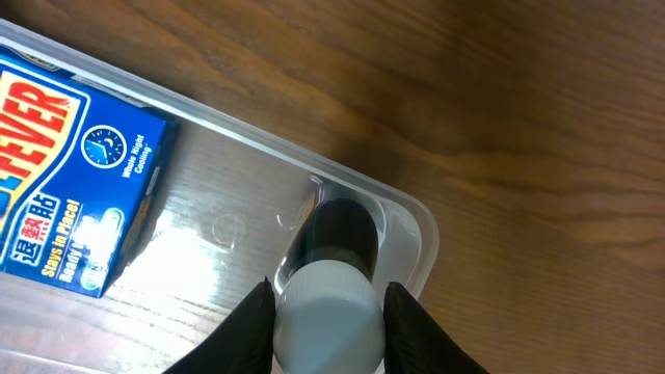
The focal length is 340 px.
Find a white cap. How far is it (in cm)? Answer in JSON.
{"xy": [328, 338], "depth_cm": 8.1}
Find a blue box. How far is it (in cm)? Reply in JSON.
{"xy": [86, 140], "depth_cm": 16.2}
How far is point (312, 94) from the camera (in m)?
0.206
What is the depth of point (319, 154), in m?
0.213
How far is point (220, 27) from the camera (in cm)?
19.2
